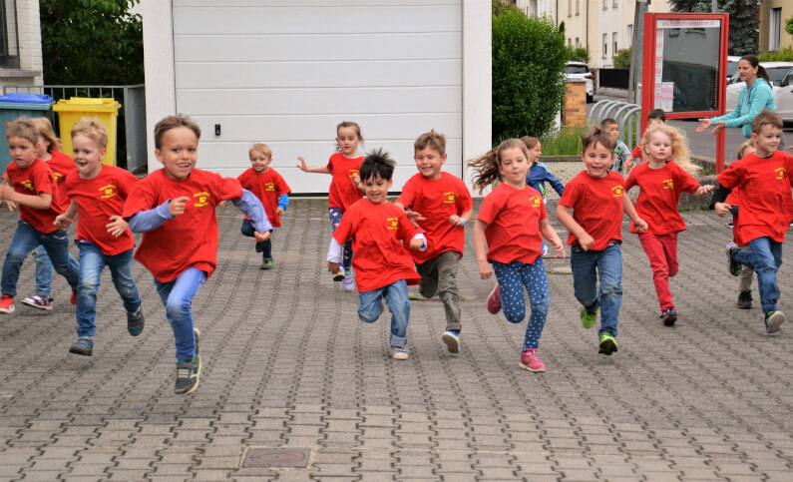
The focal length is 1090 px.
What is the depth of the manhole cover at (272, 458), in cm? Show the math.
Edge pixels: (242, 458), (310, 458)
Physical span ≈ 30.8 cm
Apparent span = 310 − 242 = 68 px
Distance from the camera = focal length × physical span ÷ apparent span = 1090 × 30.8 ÷ 68 = 493.7 cm
